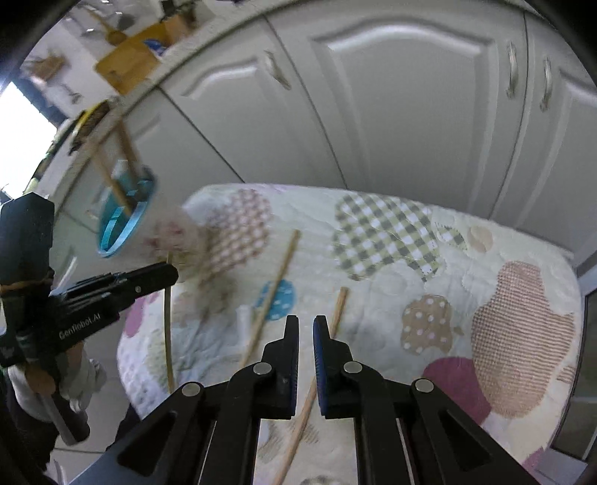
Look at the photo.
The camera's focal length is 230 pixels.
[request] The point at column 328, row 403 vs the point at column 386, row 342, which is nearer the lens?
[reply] The point at column 328, row 403.
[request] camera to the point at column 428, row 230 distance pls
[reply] 18.5 cm.
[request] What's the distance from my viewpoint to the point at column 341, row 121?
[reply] 44.1 cm.
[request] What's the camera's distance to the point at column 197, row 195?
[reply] 36.8 cm.
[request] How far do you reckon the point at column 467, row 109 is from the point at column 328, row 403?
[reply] 48.0 cm.
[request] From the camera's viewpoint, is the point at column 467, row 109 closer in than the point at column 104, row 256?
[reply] No.
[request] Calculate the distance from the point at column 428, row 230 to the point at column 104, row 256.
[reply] 34.5 cm.
